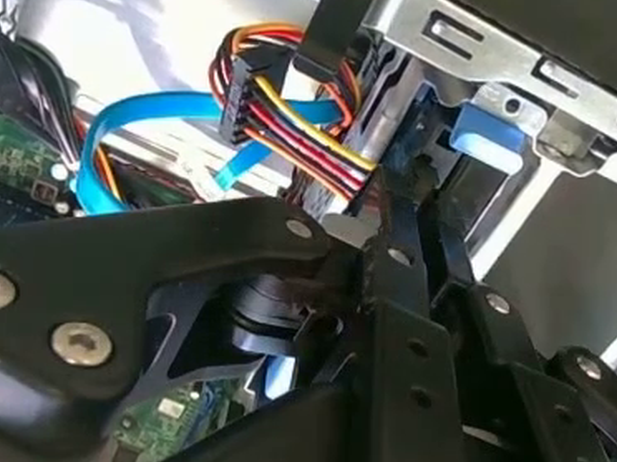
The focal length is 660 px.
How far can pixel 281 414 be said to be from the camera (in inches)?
3.21

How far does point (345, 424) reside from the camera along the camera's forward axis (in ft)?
0.275

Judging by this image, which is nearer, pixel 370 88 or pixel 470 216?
pixel 470 216

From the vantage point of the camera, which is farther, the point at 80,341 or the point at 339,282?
the point at 339,282

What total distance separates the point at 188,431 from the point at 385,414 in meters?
0.345

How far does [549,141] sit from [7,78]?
0.155m

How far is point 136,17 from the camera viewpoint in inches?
11.85

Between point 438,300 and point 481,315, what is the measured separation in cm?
1.5

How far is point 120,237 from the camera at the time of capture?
0.094 meters

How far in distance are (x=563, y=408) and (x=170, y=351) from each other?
0.195 feet

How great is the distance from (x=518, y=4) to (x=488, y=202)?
0.055 metres

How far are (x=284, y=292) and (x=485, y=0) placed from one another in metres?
0.065

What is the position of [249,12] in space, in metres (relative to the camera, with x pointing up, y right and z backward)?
(0.096, -0.025, -0.296)

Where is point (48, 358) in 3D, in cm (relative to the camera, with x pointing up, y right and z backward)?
(-1.4, -2.8, -7.2)

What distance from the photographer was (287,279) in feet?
0.379

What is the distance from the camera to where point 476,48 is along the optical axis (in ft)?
0.421

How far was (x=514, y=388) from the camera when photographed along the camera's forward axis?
0.098 m

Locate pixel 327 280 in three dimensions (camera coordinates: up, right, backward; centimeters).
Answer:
(-0.9, 0.4, -12.1)

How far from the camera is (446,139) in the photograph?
0.506ft

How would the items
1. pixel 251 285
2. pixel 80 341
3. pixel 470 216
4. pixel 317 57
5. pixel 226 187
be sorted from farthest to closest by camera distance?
pixel 226 187
pixel 470 216
pixel 317 57
pixel 251 285
pixel 80 341

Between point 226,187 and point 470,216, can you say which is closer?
point 470,216

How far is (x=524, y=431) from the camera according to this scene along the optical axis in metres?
0.091

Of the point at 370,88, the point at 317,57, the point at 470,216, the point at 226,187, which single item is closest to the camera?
the point at 317,57
